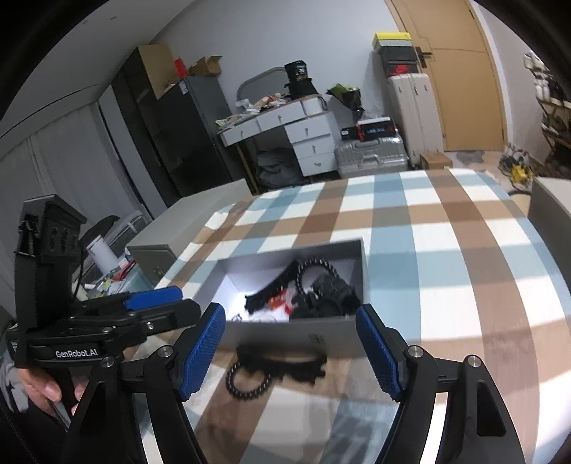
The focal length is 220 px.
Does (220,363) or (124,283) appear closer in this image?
(220,363)

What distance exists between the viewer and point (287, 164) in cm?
190.6

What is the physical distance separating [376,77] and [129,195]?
3.36 m

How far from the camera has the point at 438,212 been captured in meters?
0.29

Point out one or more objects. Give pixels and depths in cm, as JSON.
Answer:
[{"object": "box", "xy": [286, 332], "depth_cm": 16.7}]

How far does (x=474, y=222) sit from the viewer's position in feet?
0.79

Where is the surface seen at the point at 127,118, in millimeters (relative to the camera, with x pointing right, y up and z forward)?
(-2091, 1647, 1839)

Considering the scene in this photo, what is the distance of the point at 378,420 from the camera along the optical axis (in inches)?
4.74

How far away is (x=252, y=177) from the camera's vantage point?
6.823 feet

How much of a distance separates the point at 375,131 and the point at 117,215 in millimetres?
3256

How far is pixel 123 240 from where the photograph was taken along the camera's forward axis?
133.1 centimetres

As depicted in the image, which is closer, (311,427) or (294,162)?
(311,427)

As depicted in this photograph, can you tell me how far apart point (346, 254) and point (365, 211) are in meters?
0.18

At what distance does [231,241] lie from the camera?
1.482 ft

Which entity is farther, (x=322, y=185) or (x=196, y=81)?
(x=196, y=81)

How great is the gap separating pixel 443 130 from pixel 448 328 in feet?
6.93

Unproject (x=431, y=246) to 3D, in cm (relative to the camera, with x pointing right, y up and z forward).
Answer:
(18.2, 0.3, 24.6)

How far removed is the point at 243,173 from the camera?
2076mm
